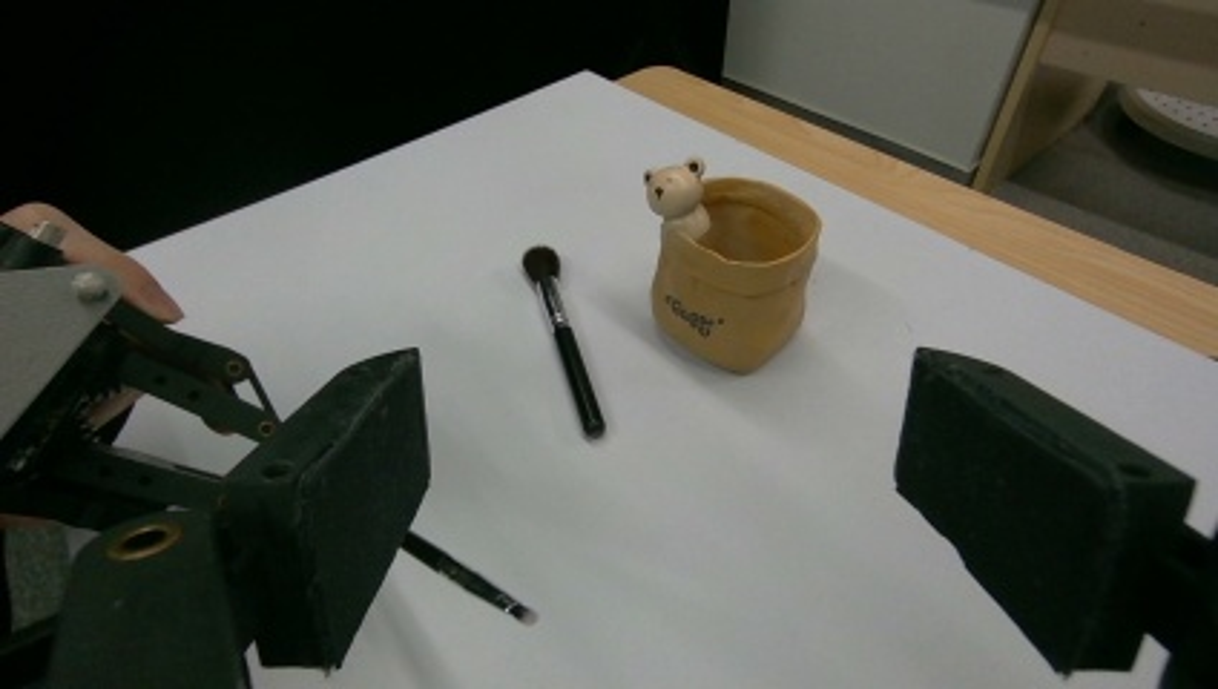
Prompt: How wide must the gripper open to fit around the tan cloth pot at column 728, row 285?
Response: It's about 7.4 centimetres across.

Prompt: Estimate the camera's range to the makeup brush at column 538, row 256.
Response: Somewhere near 39.7 centimetres.

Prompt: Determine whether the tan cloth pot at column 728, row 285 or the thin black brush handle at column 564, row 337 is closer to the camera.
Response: It looks like the tan cloth pot is nearer.

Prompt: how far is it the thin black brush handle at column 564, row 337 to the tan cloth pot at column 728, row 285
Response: Roughly 10.2 centimetres.

